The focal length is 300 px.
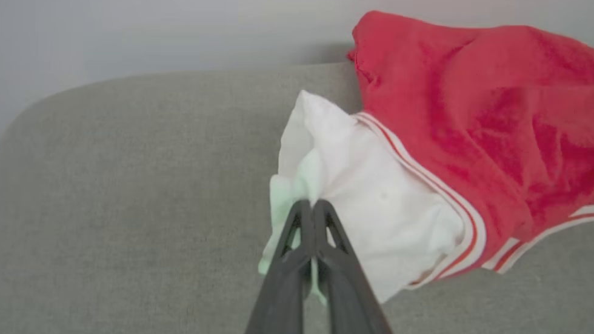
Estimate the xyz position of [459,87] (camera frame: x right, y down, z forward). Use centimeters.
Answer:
(13.1, -6.5, 23.1)

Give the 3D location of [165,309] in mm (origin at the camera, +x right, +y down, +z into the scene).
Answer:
(-95, 103, 219)

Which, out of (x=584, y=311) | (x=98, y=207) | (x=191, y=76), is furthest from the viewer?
(x=191, y=76)

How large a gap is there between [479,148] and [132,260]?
10.78 inches

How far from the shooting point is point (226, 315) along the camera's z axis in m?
0.21

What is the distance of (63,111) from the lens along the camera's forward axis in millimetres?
314

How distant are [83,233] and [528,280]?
35.0 centimetres

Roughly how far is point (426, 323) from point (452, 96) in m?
0.17

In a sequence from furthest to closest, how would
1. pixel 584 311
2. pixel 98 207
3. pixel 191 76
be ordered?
pixel 191 76
pixel 98 207
pixel 584 311

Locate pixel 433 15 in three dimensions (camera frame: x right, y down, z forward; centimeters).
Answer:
(16.5, -18.5, 34.6)

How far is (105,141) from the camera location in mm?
290

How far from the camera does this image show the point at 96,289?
229mm

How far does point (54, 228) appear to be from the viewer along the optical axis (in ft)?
0.84

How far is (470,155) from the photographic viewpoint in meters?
0.20

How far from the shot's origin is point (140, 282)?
0.23 m

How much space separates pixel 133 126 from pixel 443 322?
315mm

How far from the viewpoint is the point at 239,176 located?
25.9 cm

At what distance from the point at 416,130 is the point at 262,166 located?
0.13 m

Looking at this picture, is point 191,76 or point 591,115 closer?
point 591,115

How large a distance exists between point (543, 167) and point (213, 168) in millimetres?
264

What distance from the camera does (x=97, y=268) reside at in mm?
236

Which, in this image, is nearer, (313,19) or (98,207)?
(98,207)

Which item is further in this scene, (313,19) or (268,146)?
(313,19)
